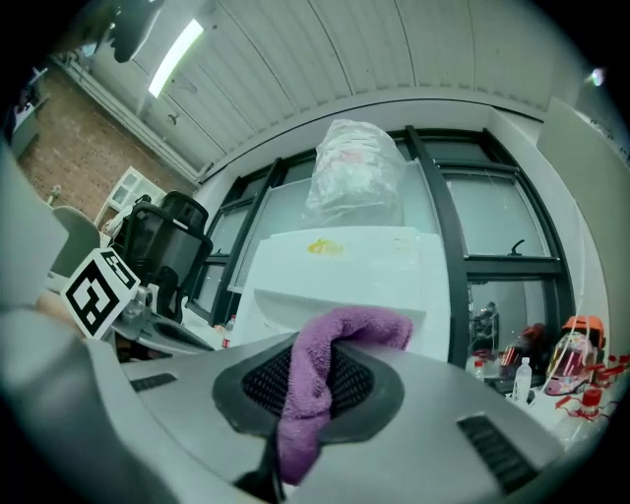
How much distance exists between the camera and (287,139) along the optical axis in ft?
5.233

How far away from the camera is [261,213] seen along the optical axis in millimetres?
1550

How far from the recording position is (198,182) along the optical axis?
7.975ft

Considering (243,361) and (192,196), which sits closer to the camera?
(243,361)

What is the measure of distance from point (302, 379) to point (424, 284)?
0.480 ft

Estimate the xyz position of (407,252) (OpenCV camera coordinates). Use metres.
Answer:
(0.107, -0.006, 0.157)

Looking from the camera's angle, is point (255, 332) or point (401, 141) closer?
point (255, 332)

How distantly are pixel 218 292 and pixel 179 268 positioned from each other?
545mm

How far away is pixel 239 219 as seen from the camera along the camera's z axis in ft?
5.622

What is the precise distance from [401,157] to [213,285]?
196.1cm

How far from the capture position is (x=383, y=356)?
0.063m

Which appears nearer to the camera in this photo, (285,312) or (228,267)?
(285,312)

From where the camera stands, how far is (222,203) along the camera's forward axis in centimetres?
203.0

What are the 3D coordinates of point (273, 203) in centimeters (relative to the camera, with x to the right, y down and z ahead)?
(-45.6, -59.2, 154.4)

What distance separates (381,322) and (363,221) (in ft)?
0.742

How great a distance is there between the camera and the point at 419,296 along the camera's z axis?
0.438ft

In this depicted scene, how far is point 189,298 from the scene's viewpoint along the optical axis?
61.77 inches

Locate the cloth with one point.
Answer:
[309, 395]
